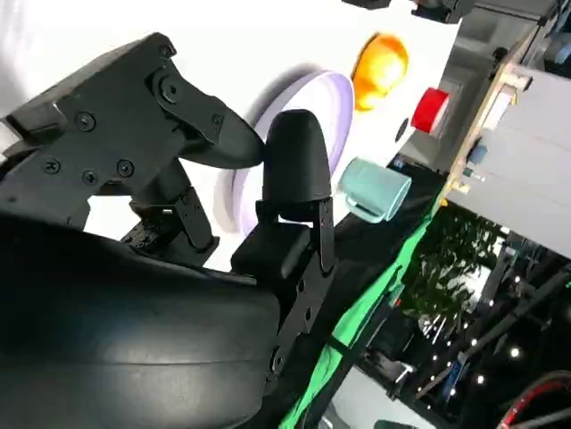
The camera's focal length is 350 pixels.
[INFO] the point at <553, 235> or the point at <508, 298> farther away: the point at <508, 298>
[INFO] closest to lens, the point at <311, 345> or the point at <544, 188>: the point at <311, 345>
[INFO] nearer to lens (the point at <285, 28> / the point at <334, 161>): the point at <285, 28>
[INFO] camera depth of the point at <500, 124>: 2.13 m
